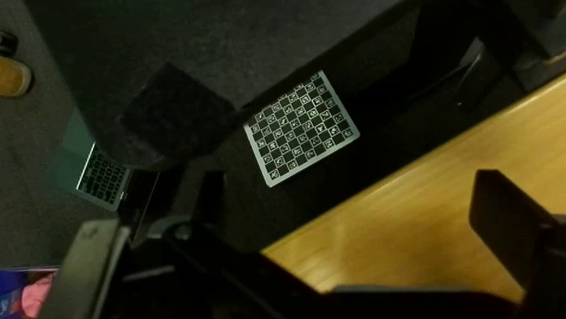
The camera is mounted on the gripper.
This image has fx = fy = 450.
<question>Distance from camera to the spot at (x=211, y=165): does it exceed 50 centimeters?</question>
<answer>Yep</answer>
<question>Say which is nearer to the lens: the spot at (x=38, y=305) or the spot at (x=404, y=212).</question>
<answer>Of the two, the spot at (x=38, y=305) and the spot at (x=404, y=212), the one nearest the camera is the spot at (x=404, y=212).</answer>
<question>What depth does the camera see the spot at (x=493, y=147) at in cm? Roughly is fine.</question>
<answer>The spot at (x=493, y=147) is at a depth of 20 centimeters.</answer>
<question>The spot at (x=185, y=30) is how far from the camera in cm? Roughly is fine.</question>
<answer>Looking through the camera, the spot at (x=185, y=30) is about 14 centimeters away.</answer>
